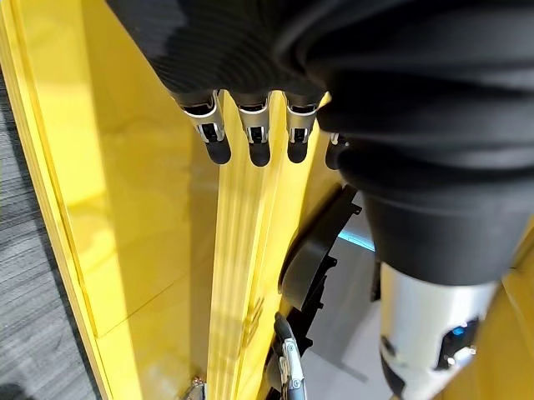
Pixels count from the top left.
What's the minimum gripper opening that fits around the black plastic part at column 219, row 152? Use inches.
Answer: 0.5 inches.
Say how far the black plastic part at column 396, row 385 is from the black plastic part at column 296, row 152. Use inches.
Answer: 4.9 inches.
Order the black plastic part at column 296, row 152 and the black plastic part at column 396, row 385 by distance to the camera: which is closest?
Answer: The black plastic part at column 396, row 385.
